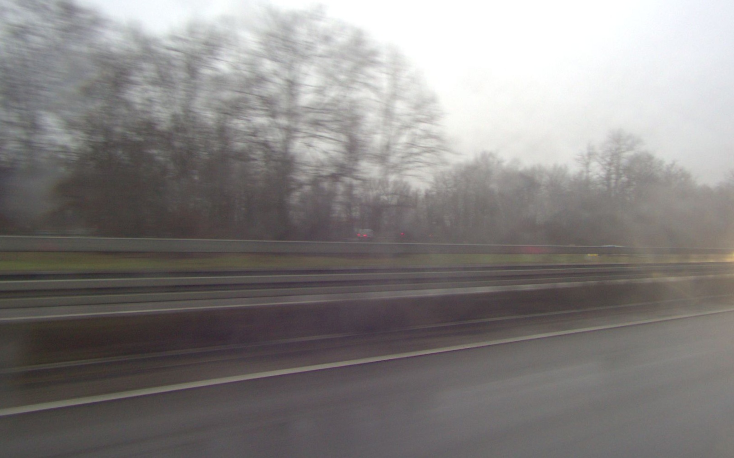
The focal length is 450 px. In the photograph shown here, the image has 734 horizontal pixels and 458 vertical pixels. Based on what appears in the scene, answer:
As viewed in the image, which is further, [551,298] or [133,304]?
[551,298]

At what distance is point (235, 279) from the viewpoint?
6544mm

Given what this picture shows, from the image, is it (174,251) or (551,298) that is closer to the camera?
(174,251)

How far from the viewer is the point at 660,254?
525 inches

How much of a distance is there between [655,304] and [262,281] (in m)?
9.43

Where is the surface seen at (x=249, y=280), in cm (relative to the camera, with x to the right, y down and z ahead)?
(-173, 72, 660)

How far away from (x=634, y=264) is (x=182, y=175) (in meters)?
30.9

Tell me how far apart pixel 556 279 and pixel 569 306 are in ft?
2.33

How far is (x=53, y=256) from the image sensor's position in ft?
18.4

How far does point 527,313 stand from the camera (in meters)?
8.37

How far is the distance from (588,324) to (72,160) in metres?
30.7

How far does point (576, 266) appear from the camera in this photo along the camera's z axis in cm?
1092

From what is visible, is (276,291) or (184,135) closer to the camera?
(276,291)

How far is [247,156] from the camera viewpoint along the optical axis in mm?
31089

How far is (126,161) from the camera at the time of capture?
25.1 m

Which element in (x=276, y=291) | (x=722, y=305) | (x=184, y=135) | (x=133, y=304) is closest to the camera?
(x=133, y=304)

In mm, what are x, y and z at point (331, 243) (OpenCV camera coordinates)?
(-593, 236, 7570)

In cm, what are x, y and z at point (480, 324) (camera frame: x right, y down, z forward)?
(195, 158, 762)

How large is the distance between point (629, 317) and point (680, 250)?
7.47 meters

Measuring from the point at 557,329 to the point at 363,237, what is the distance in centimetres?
357

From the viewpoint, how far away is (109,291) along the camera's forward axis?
5819 mm

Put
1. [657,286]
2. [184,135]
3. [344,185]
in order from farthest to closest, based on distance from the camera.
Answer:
[184,135] > [344,185] > [657,286]

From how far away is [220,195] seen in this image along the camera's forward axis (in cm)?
4641
